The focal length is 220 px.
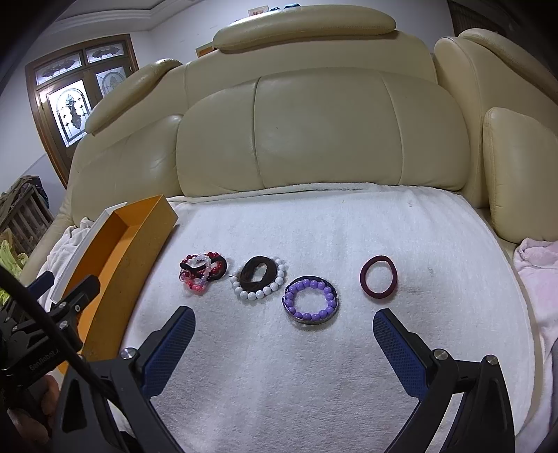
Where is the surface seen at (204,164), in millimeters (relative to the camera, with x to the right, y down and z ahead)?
(-171, -178, 424)

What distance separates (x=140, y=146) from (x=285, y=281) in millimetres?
585

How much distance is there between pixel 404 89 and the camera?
0.299 meters

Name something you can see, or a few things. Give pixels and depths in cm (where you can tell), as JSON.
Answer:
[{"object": "open orange box", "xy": [115, 258], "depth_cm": 36.1}, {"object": "white towel", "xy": [314, 366], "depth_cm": 17.6}, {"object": "maroon hair tie", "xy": [378, 276]}, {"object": "pink cloth", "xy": [537, 265]}, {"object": "metal bangle", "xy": [310, 300]}, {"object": "dark hair tie", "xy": [260, 279]}]

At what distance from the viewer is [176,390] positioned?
174 mm

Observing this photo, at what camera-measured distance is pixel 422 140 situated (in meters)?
0.312

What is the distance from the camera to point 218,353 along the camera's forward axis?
7.84 inches

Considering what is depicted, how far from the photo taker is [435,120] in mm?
299

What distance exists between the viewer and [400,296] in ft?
0.662

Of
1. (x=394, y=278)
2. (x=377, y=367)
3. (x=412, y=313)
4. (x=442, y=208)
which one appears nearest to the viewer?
(x=377, y=367)

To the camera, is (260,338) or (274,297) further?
(274,297)

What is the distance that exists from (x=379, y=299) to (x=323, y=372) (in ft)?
0.317

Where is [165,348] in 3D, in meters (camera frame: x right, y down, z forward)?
(-0.050, 0.044, 0.073)

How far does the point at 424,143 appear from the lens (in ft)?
1.029

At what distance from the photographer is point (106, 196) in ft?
1.682

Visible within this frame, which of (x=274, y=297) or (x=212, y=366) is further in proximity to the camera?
(x=274, y=297)

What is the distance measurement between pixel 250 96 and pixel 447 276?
18.34 inches

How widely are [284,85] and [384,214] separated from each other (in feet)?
1.045
